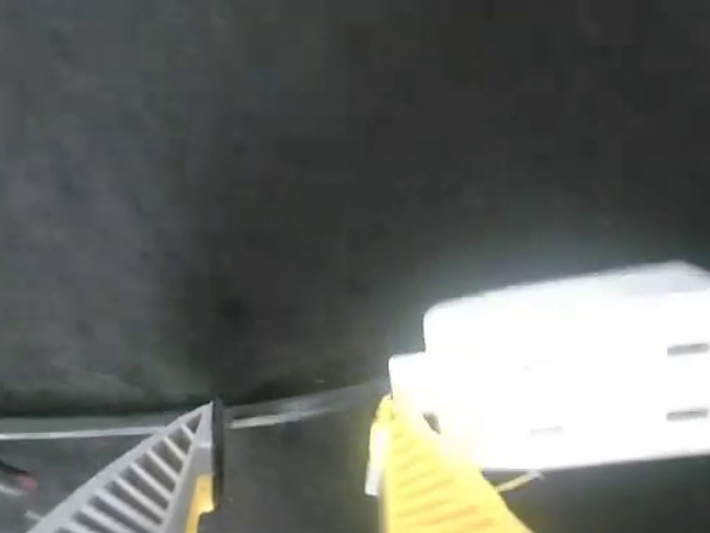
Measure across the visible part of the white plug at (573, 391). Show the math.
Real size ≈ 3.4 cm
Edge pixels: (563, 280), (580, 465)
Size in the image = √((580 - 563)² + (465 - 280)²) = 186 px
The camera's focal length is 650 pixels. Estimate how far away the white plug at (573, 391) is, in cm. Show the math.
Depth = focal length · real size / size in the image = 650 · 3.4 / 186 = 11.9 cm
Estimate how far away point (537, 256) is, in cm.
12.4
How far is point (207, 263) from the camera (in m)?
0.123
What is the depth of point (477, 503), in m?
0.098
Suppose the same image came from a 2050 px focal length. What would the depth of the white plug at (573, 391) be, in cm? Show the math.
Depth = focal length · real size / size in the image = 2050 · 3.4 / 186 = 37.5 cm
